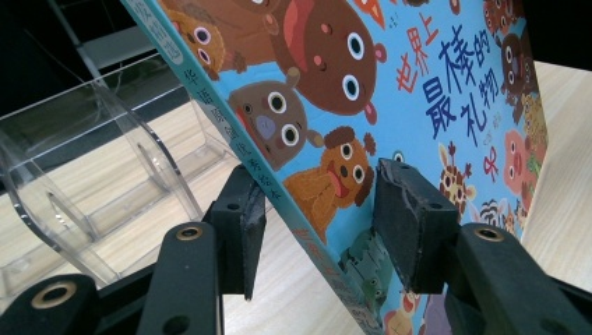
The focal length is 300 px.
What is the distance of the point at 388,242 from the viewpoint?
0.287 feet

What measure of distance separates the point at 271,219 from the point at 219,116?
0.204 metres

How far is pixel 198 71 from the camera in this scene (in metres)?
0.086

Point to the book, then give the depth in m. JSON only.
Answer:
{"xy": [419, 105], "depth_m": 0.139}

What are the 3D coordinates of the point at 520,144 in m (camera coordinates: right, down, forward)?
(0.186, -0.018, 0.247)

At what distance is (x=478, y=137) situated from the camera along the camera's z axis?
0.192 metres

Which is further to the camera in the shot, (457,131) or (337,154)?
(457,131)

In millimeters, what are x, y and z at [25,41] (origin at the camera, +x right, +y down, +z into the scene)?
(-1207, -564, 1349)

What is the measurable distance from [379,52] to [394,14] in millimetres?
28

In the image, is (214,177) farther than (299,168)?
Yes

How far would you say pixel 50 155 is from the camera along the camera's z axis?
0.268 metres

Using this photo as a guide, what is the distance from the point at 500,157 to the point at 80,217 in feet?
1.216

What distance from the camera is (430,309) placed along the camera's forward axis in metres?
0.124

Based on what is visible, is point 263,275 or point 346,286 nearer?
point 346,286

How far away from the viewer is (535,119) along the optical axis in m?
0.277

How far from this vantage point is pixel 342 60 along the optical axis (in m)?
0.099

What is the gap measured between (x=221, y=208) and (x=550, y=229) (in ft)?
0.929

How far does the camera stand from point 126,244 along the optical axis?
0.933 ft
